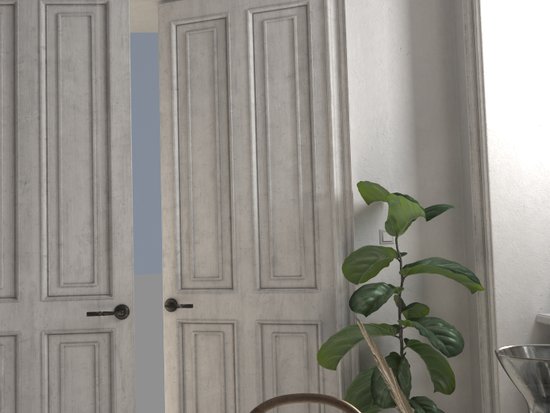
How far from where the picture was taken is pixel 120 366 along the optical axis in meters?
3.51

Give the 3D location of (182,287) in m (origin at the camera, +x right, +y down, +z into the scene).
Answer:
(-0.54, 0.48, 3.92)

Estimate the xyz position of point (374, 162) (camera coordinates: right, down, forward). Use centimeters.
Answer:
(54, -24, 368)

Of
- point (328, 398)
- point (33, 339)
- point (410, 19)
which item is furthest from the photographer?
point (410, 19)

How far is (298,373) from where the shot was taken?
3.68 meters

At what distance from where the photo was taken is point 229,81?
388 centimetres

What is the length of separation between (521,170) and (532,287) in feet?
1.89

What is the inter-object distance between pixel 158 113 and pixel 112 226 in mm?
41002

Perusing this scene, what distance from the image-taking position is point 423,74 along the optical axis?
3.74 meters

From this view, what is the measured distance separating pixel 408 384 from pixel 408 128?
142cm

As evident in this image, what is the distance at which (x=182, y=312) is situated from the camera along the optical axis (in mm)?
3897

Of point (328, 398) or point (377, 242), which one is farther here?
point (377, 242)

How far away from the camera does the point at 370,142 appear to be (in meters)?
3.68

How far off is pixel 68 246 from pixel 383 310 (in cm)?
172

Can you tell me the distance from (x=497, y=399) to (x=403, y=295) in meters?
0.70

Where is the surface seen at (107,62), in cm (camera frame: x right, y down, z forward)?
(-91, -78, 363)

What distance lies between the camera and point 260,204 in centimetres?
380

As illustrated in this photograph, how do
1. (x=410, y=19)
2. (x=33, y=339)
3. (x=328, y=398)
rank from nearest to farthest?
(x=328, y=398), (x=33, y=339), (x=410, y=19)

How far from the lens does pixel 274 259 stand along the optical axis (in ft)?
12.3

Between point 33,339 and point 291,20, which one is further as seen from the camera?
point 291,20

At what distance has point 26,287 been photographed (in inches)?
138

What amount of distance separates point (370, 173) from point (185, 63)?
1.29 metres
